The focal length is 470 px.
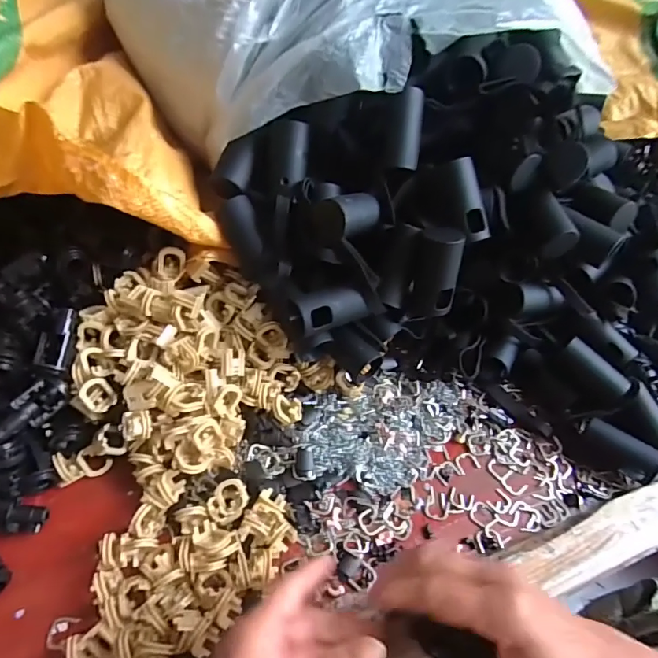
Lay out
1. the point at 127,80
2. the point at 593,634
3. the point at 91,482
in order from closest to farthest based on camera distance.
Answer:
the point at 593,634
the point at 91,482
the point at 127,80

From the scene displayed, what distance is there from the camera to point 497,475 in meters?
0.398

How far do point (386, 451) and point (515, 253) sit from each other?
0.637ft

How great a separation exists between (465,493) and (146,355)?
28.4 cm

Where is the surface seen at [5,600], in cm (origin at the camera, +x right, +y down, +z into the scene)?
(-22.2, 18.6, 30.9)

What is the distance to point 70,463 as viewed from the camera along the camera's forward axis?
35.9cm

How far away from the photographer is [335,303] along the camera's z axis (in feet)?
1.150

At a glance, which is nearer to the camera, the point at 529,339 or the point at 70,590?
the point at 70,590

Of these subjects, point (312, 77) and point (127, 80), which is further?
point (127, 80)

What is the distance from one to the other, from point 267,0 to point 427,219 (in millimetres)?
201

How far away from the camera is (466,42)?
38.0cm

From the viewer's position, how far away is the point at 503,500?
0.385m

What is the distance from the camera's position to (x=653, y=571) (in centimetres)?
101.7

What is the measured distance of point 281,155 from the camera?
0.389m

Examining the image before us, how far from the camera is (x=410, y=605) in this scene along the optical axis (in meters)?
0.235

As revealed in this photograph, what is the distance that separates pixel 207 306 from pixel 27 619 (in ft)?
0.837

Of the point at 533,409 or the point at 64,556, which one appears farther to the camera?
the point at 533,409

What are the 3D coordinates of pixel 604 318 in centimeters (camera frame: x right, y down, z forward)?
(24.7, -0.8, 43.2)

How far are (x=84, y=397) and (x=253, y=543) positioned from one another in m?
0.166

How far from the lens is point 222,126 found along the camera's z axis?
39.5 centimetres

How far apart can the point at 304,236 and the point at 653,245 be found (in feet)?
1.005

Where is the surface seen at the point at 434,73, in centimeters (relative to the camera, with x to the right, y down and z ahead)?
(8.3, -20.0, 39.3)

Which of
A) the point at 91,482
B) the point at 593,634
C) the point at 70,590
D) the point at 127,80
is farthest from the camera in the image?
the point at 127,80
